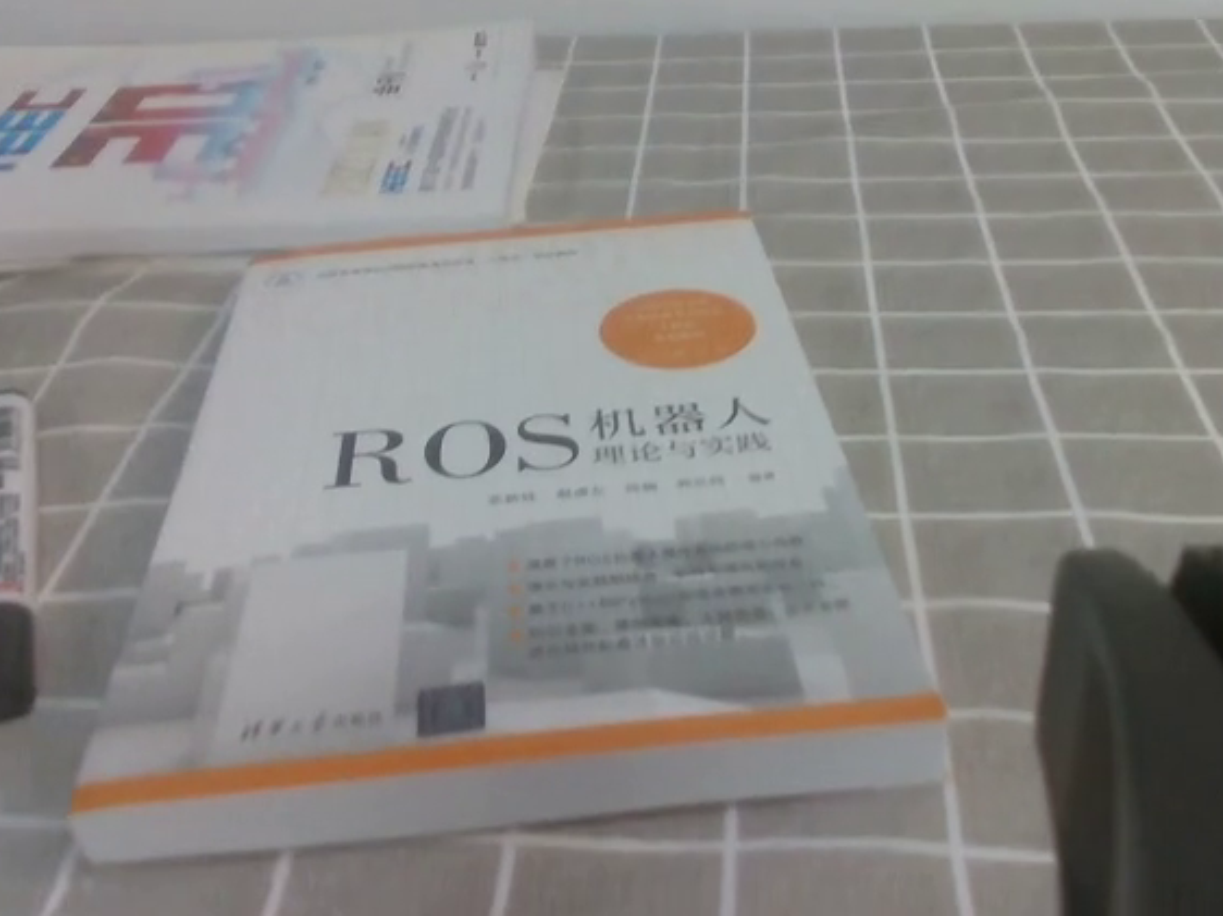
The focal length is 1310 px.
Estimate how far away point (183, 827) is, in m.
0.280
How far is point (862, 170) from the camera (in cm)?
57.5
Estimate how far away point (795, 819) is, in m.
0.289
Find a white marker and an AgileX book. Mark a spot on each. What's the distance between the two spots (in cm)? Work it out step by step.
White marker: at (3, 623), depth ≈ 34.0 cm
AgileX book: at (521, 555), depth ≈ 33.5 cm
Gap across the image ≈ 13.4 cm
Depth gap = 34.0 − 33.5 = 0.5 cm
Distance = √(gap across the image² + depth gap²) = √(13.4² + 0.5²) = 13.4 cm
